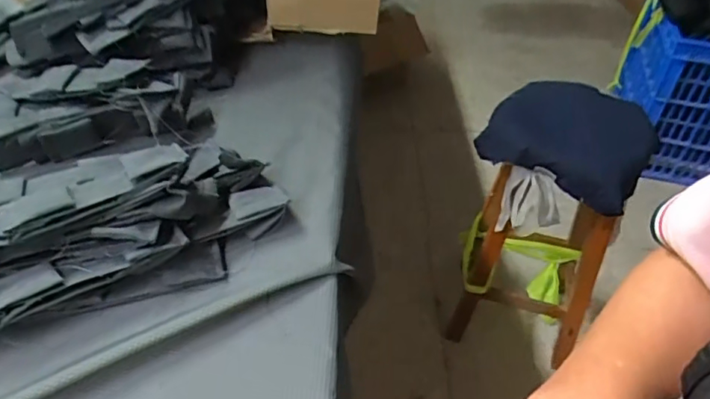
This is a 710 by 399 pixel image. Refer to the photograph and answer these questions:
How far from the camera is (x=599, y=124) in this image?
3.295 ft

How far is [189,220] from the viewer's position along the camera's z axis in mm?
484

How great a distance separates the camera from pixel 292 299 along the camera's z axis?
0.453m

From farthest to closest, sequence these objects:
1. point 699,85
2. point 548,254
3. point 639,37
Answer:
point 639,37 > point 699,85 > point 548,254

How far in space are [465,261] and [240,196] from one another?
93.9cm

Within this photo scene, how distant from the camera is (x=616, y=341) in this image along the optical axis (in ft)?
0.941

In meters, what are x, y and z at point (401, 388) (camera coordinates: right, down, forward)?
(0.121, 0.488, 1.416)

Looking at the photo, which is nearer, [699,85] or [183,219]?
[183,219]

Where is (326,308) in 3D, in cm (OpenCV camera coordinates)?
(-2.4, 9.0, 45.2)

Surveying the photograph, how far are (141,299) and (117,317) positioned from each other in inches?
0.87

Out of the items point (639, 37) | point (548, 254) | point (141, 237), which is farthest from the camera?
point (639, 37)

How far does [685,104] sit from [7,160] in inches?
67.89

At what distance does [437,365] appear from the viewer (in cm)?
145.3

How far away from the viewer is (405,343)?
4.707 feet

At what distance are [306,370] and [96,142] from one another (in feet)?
1.237

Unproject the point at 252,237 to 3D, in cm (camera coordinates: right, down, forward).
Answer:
(-9.5, 3.5, 51.0)

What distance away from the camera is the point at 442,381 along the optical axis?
145.3cm

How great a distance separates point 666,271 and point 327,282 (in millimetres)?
255

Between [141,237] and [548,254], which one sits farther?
[548,254]

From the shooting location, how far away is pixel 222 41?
78.5cm

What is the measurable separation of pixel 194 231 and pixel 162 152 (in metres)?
0.077

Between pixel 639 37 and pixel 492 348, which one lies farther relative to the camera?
pixel 639 37

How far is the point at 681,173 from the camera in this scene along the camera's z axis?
179.7 cm
